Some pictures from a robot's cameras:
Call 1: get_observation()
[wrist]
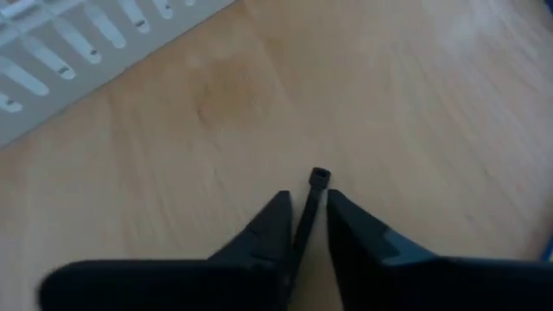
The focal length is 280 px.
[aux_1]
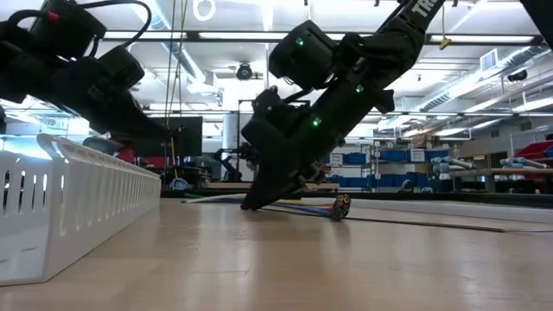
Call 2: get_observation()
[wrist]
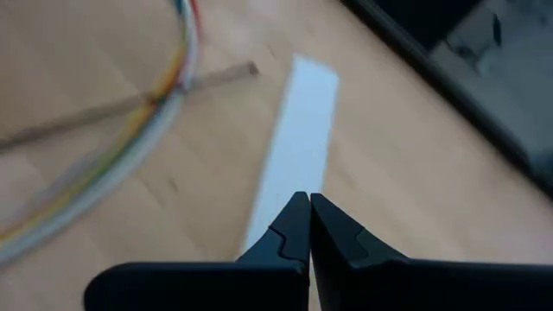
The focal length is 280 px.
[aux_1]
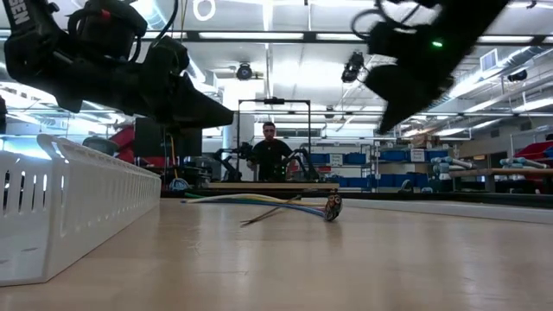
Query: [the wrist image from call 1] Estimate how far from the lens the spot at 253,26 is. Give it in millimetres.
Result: Approximately 133 millimetres
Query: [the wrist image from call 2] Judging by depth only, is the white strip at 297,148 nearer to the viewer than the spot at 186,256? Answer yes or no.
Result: No
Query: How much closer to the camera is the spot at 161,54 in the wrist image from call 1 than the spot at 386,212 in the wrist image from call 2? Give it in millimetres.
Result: 117 millimetres
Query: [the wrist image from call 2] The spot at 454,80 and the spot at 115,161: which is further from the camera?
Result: The spot at 454,80
